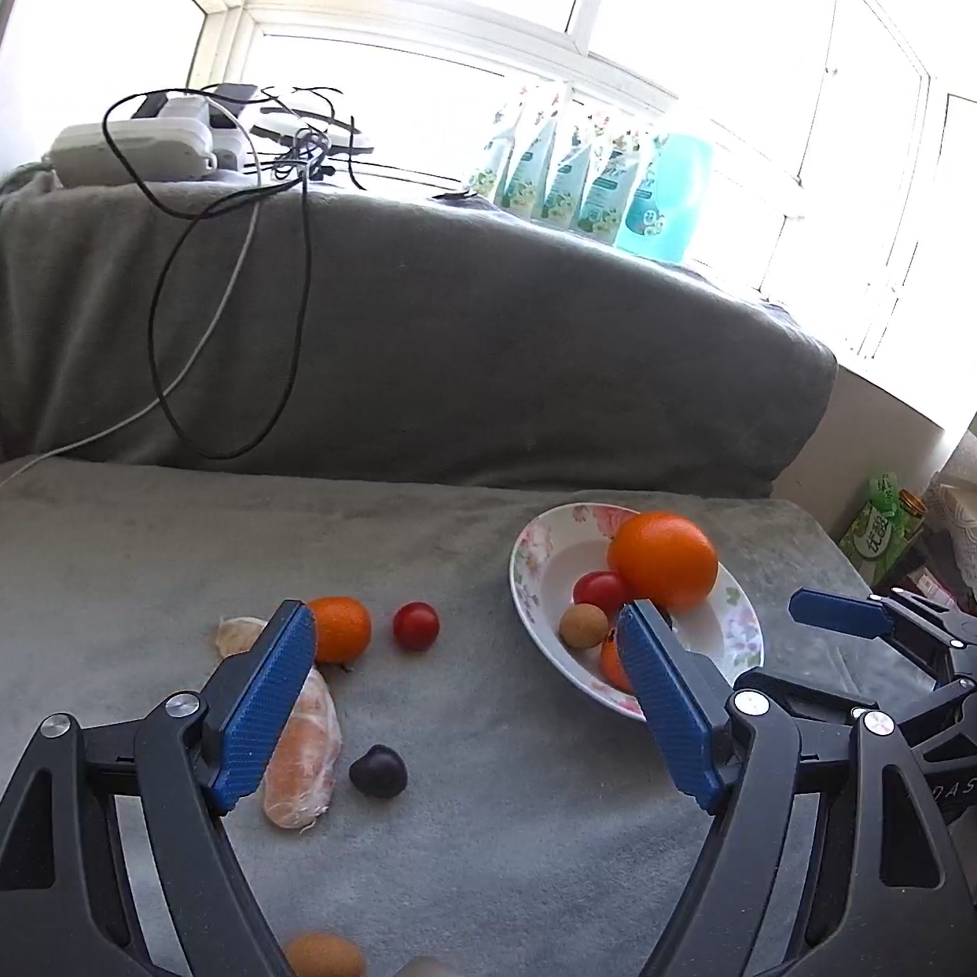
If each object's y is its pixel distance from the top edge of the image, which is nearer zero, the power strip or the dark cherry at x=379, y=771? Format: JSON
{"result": "the power strip"}
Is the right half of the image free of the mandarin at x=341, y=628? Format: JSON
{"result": "yes"}
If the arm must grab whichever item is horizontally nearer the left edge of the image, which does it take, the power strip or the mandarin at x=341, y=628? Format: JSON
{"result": "the power strip"}
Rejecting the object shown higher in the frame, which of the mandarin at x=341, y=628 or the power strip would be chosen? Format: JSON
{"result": "the mandarin"}
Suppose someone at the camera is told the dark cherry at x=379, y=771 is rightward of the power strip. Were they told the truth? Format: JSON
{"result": "yes"}
